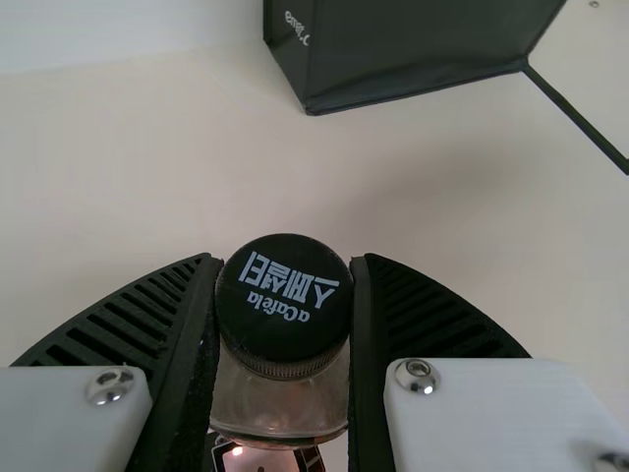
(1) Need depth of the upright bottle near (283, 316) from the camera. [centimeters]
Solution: 10.3cm
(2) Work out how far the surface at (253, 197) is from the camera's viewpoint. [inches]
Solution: 12.8in
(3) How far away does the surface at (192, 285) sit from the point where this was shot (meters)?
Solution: 0.106m
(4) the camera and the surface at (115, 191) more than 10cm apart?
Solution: yep
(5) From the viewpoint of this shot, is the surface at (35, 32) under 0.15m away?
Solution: nope
